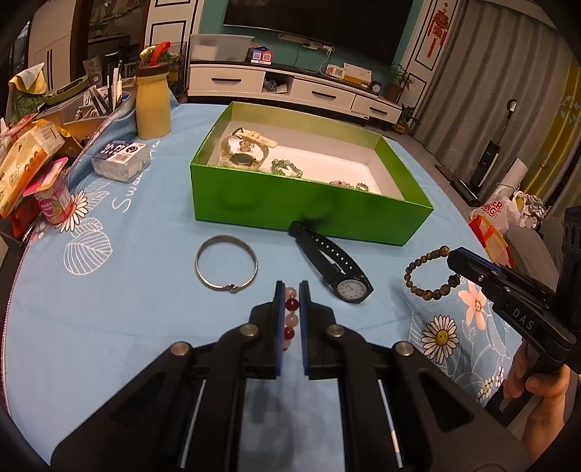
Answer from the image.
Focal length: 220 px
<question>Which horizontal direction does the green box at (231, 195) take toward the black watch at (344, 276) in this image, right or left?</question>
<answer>Right.</answer>
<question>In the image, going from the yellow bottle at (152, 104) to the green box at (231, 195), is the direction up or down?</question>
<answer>Down.</answer>
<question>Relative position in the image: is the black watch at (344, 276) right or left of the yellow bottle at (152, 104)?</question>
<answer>Right.</answer>
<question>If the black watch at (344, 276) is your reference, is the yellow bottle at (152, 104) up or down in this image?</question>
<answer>Up.</answer>
